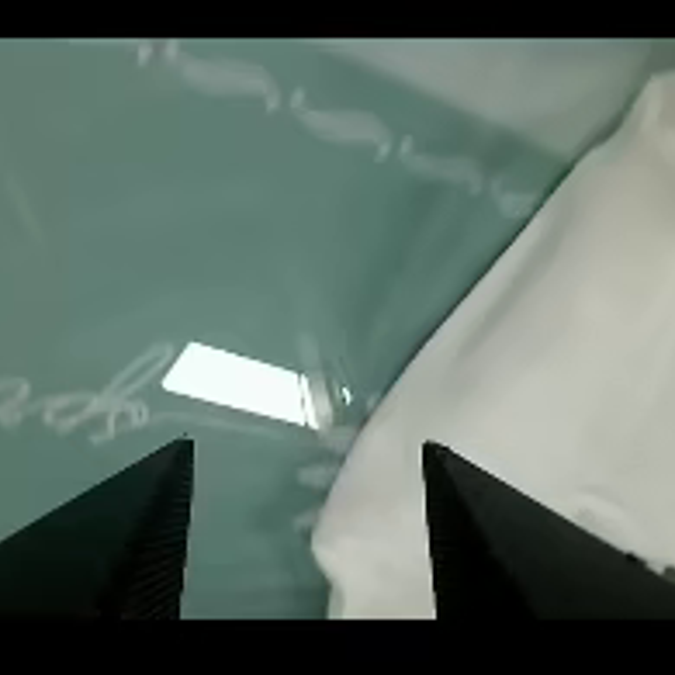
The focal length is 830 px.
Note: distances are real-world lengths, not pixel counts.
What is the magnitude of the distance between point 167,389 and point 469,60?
132 millimetres

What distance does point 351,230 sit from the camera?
0.248m

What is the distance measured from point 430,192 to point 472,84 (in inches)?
1.30

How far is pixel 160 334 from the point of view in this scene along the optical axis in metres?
0.247

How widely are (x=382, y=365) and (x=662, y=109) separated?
0.393 ft

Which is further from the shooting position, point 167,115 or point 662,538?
point 662,538

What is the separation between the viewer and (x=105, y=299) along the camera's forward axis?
0.234 m

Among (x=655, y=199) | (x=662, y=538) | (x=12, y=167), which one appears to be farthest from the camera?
(x=662, y=538)

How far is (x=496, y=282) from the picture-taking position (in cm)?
27.9

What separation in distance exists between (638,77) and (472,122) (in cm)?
5.4

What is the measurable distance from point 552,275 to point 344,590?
0.530 feet

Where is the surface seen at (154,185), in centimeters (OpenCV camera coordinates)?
(-4.8, -4.0, 21.8)

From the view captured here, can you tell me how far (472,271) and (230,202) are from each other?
87 millimetres

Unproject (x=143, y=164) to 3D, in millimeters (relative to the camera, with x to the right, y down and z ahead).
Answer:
(-50, -45, 214)

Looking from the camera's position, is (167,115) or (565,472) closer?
(167,115)

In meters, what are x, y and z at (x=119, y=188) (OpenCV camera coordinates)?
(-0.057, -0.039, 0.216)

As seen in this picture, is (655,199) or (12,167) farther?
(655,199)

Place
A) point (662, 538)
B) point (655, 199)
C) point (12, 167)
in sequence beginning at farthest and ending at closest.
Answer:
point (662, 538), point (655, 199), point (12, 167)

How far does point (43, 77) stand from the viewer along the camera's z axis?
194 mm

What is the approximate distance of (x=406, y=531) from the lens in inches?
13.76

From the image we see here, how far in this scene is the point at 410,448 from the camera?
0.317m

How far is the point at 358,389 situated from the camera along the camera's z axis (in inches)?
11.36

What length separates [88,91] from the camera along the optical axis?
19.9 cm
